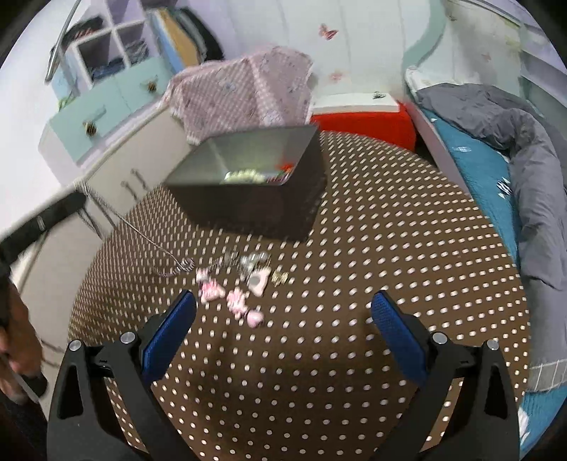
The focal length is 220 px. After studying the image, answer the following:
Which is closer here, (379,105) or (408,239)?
(408,239)

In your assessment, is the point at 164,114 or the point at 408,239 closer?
the point at 408,239

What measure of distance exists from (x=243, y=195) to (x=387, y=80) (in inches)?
62.60

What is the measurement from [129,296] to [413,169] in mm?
360

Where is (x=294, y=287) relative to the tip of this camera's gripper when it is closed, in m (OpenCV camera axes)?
(0.008, 0.007, 0.039)

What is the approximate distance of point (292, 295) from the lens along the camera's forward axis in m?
0.163

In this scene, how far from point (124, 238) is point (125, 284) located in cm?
9.5

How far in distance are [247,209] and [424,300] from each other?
0.157 meters

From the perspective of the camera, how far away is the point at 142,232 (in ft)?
0.885

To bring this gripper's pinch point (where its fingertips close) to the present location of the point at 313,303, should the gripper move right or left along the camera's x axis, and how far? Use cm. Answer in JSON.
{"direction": "right", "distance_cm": 2.2}

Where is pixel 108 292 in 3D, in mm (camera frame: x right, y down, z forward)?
(-228, 80, 212)

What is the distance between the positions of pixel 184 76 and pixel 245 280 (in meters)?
1.160

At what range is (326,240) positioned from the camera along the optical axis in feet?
0.615

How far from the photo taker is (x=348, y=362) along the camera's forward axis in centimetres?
12.1

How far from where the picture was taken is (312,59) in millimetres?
1146

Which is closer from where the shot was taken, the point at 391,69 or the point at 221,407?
the point at 221,407

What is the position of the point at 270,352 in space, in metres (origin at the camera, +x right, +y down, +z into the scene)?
(-0.009, 0.085, 0.138)

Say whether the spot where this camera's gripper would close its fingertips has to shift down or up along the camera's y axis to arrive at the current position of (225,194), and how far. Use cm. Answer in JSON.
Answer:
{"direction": "up", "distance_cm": 6.7}

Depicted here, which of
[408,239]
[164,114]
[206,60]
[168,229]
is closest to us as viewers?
[408,239]

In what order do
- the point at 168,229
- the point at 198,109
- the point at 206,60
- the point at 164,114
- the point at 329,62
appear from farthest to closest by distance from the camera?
the point at 329,62, the point at 206,60, the point at 198,109, the point at 164,114, the point at 168,229

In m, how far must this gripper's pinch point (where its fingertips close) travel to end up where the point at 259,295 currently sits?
0.044

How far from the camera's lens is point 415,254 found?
15.5 cm

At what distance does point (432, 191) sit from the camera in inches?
7.51

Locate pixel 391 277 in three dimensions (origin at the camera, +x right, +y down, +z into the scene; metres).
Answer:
(0.083, 0.035, 0.150)

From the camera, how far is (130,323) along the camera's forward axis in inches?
6.91

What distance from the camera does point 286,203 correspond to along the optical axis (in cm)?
15.7
